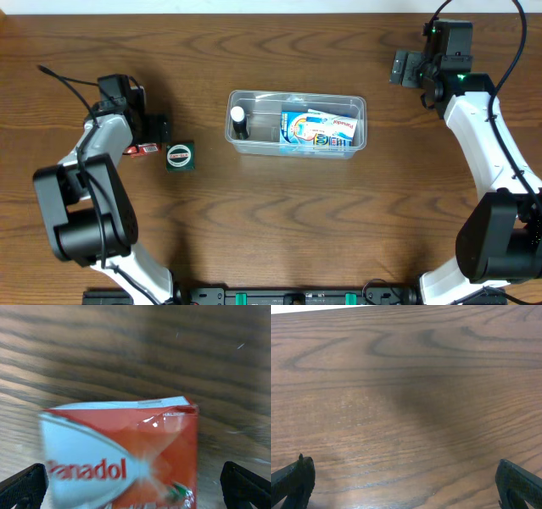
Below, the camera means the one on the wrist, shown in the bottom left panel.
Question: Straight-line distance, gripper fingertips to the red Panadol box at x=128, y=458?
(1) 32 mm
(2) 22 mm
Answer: (2) 22 mm

